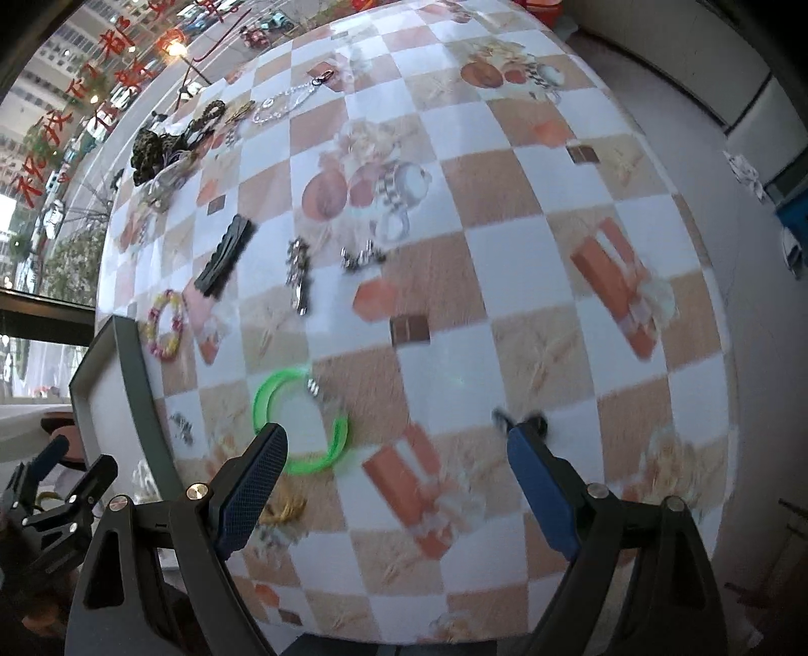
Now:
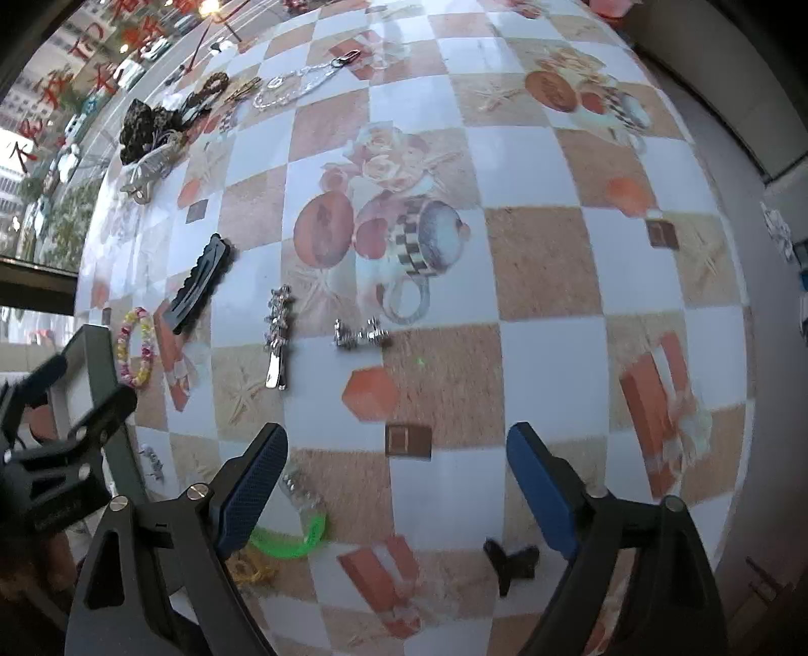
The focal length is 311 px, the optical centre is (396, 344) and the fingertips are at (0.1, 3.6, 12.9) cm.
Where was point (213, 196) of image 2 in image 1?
[230, 190]
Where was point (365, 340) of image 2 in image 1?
[366, 259]
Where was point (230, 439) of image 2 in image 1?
[258, 372]
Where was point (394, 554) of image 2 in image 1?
[414, 446]
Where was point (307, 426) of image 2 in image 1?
[326, 336]
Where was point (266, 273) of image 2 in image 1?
[284, 232]
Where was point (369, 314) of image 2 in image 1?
[366, 241]
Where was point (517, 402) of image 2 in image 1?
[490, 283]
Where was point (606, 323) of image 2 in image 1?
[547, 218]
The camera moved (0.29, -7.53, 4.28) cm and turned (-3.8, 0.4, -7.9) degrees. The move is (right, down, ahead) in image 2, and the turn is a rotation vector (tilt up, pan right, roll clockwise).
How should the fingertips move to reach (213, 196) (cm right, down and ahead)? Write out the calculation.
Same point in image 1: (230, 190)
Lens distortion: too large to triangulate
Depth ≈ 20.7 cm
Right of the camera ≈ -15.4 cm
Down from the camera ≈ -12.5 cm
From the fingertips = (right, down, depth) - fingertips = (-15.4, -12.5, 20.7) - (0.1, 3.6, 12.9) = (-15.5, -16.1, 7.8) cm
Between the fingers? no
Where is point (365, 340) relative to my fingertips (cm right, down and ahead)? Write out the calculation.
Same point in image 1: (366, 259)
Lens distortion: small
Corrected for the turn = (366, 259) rotated by (3.8, -0.4, 7.9) degrees = (377, 233)
Parallax in y = 233 - 340 = -107 px
Pixels from centre = 233 - 344 = -111 px
Depth = (focal length * move down - pixels from centre * move ahead) / parallax = (311 * (-7.53) - (-111) * 4.28) / (-107) = (-2341.83 - (-475.08)) / (-107) = -1866.75 / (-107) = 17.4 cm
Right of the camera = (x - centre x) * depth / focal length = (365 - 396) * 17.4 / 311 = -1.7 cm
Down from the camera = (y - centre y) * depth / focal length = (340 - 344) * 17.4 / 311 = -0.2 cm
From the fingertips = (right, down, depth) - fingertips = (-1.7, -0.2, 17.4) - (0.1, 3.6, 12.9) = (-1.8, -3.8, 4.5) cm
Between the fingers? no
